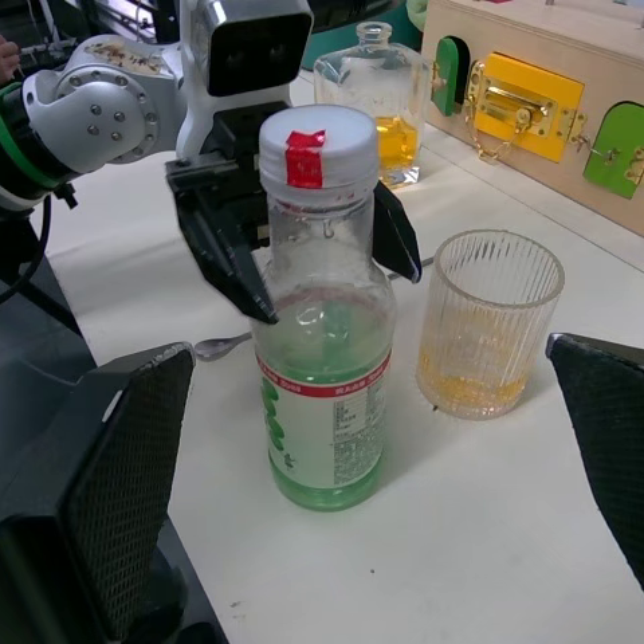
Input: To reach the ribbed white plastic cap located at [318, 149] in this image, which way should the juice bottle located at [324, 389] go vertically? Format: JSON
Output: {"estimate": "up"}
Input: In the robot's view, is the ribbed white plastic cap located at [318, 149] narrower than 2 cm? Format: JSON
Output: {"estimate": false}
